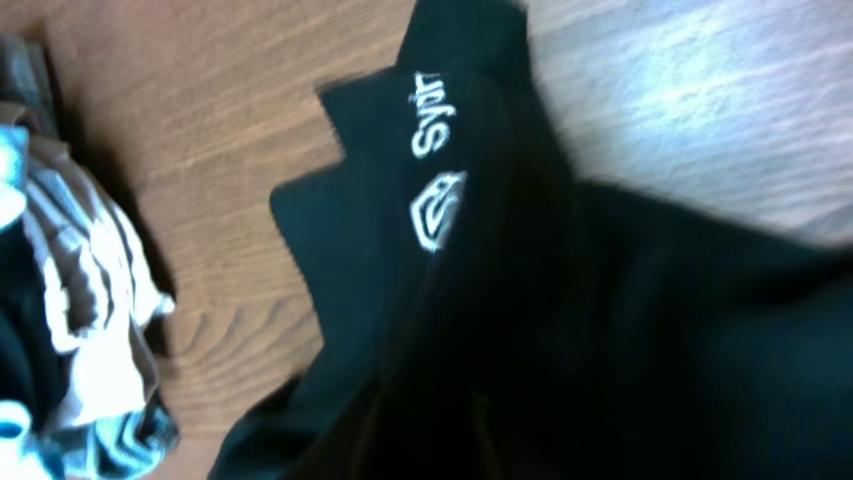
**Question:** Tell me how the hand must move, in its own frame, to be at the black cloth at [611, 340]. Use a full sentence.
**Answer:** Move the gripper 7.8 cm right, 4.6 cm down and 7.4 cm forward.

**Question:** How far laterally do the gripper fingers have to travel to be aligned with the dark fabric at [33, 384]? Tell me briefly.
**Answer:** 21.9 cm left, more or less.

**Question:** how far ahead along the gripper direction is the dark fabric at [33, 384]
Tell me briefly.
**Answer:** That'd be 10.8 cm.

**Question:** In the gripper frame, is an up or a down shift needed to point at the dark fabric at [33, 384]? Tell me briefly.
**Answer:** It's down.

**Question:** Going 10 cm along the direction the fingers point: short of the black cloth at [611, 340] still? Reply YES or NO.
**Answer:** NO

